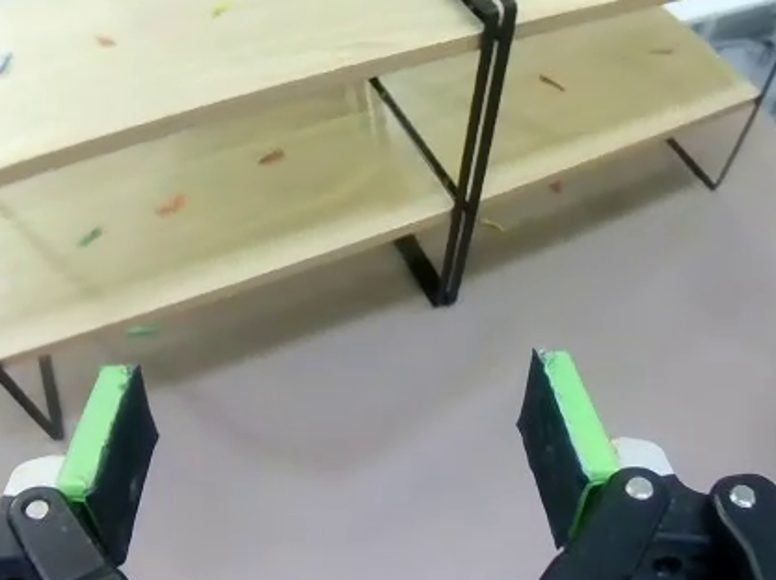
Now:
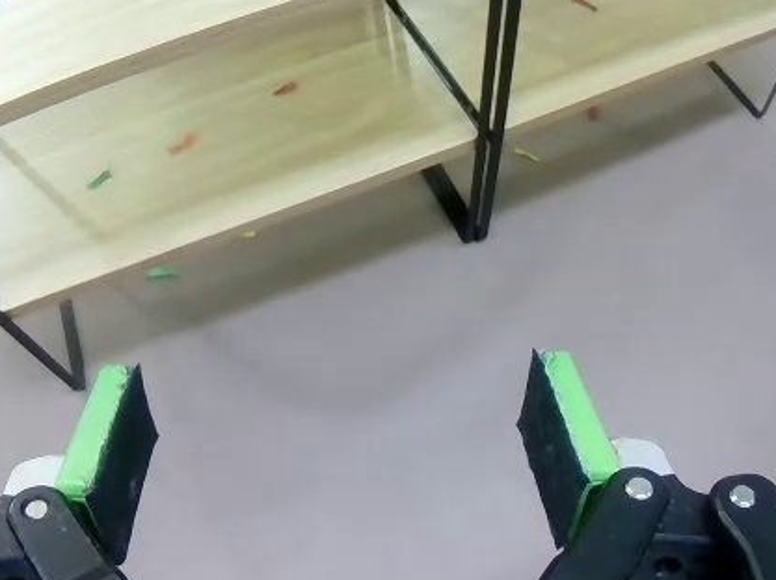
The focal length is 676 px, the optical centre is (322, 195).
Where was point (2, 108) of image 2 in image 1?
[25, 163]
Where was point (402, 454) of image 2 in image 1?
[377, 507]
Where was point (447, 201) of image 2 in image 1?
[418, 268]
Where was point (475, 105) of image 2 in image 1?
[452, 177]
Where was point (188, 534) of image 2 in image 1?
out of view
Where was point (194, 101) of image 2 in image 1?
[183, 165]
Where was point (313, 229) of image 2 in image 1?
[289, 292]
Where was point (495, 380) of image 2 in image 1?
[465, 437]
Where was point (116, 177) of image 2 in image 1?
[106, 235]
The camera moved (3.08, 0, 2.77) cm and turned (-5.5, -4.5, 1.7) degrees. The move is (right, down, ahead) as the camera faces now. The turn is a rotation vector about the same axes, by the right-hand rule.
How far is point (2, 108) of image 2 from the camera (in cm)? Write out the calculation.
In image 1: (25, 163)
Lens distortion: too large to triangulate
Depth ≈ 33.7 cm
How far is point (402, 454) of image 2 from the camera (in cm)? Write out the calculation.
In image 1: (377, 507)
Lens distortion: too large to triangulate
Depth ≈ 53.6 cm
